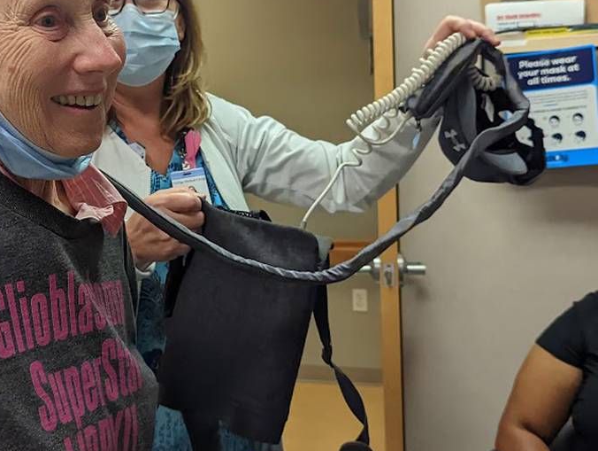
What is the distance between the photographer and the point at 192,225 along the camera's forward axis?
1.12m

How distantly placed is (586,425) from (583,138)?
67 centimetres

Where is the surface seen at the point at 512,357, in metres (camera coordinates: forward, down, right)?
(2.22, 0.33, 0.53)

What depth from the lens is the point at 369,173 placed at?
4.67 ft

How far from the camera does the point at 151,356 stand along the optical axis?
123cm

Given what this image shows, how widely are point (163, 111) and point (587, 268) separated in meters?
1.26

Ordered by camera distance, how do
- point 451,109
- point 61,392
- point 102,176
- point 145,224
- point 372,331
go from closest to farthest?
point 61,392 → point 102,176 → point 145,224 → point 451,109 → point 372,331

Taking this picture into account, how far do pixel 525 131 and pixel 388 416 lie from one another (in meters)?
0.77

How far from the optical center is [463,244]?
2210 millimetres

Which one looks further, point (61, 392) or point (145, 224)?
point (145, 224)

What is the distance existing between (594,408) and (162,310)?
3.35 ft

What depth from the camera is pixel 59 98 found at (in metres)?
0.75

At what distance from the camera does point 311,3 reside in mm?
4616

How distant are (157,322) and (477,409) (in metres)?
1.26

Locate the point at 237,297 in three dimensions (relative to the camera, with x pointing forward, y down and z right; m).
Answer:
(1.13, 0.10, -0.09)

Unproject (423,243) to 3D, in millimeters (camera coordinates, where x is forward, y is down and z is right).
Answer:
(2226, 43, 316)

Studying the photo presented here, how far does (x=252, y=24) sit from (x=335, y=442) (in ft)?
7.68

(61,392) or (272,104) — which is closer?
(61,392)

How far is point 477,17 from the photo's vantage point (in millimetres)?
2156

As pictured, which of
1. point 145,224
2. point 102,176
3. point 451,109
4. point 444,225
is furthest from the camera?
point 444,225

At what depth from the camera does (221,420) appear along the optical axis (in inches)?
45.0

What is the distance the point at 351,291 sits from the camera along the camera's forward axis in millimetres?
4652

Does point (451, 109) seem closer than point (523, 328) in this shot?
Yes
